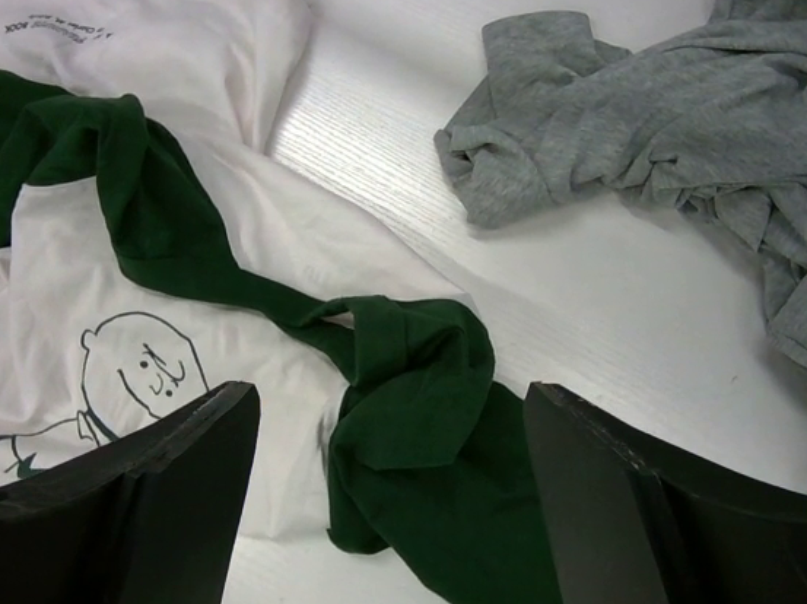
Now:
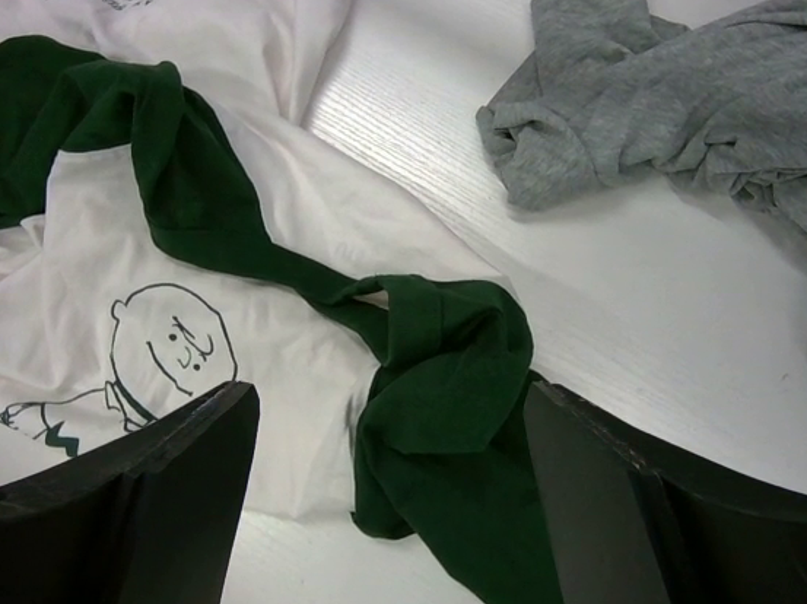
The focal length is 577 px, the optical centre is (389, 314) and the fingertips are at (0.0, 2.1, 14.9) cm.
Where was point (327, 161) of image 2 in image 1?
[291, 186]
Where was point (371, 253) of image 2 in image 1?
[337, 275]
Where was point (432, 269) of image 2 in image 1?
[396, 289]
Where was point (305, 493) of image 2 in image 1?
[281, 513]
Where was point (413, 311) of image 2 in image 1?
[379, 331]
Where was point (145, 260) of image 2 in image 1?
[113, 289]
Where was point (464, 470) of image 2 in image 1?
[435, 483]
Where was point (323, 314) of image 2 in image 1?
[292, 336]
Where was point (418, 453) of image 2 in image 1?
[389, 468]
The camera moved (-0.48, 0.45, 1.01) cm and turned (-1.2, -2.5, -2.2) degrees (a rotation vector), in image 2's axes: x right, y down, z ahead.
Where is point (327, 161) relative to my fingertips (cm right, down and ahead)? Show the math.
In image 1: (291, 186)
Lens distortion: small, but there's too little parallax to triangulate reliably
Depth by eye ~ 36.0 cm
Right of the camera = (x - centre x) * depth / focal length = (327 - 389) * 36.0 / 577 = -3.9 cm
Down from the camera = (y - centre y) * depth / focal length = (161 - 314) * 36.0 / 577 = -9.5 cm
From the fingertips = (right, down, depth) - fingertips = (-3.9, -9.5, 36.0) - (0.0, 2.1, 14.9) = (-3.9, -11.6, 21.1) cm
Between the fingers? no
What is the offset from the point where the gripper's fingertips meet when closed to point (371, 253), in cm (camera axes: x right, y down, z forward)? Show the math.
In image 1: (337, 275)
Lens distortion: small
Corrected for the turn = (337, 275) rotated by (1.2, 2.5, 2.2) degrees = (364, 261)
Parallax in y = 261 - 253 = 8 px, too small to triangulate
Depth by eye ~ 35.4 cm
Right of the camera = (x - centre x) * depth / focal length = (371 - 389) * 35.4 / 577 = -1.1 cm
Down from the camera = (y - centre y) * depth / focal length = (253 - 314) * 35.4 / 577 = -3.7 cm
From the fingertips = (right, down, depth) - fingertips = (-1.1, -3.7, 35.4) - (0.0, 2.1, 14.9) = (-1.1, -5.8, 20.5) cm
Between the fingers? no
